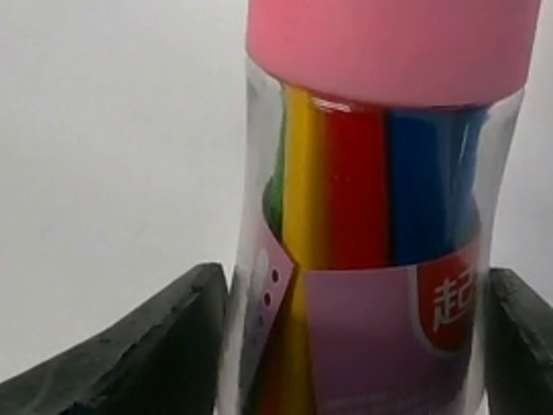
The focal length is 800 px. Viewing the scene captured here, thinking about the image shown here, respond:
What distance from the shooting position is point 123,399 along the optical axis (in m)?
0.10

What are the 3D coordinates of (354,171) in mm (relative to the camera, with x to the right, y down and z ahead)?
(11, -5, 114)

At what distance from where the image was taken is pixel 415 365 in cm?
12.6

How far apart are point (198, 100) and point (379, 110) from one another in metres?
0.20

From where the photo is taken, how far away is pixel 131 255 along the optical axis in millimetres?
333

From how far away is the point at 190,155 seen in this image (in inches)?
12.24

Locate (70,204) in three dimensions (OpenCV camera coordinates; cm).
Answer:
(-8.3, -0.2, 34.0)

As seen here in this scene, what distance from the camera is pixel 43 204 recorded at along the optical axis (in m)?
0.35

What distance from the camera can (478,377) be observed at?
0.14 metres

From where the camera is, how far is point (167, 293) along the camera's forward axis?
134mm

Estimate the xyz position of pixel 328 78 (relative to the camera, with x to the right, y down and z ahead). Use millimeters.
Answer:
(7, -18, 110)

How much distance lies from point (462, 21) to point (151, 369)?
2.44 inches

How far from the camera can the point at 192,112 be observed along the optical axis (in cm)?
30.6

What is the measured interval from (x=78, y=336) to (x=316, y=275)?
0.26 m

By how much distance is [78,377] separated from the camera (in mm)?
97

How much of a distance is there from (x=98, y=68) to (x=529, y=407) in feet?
0.84
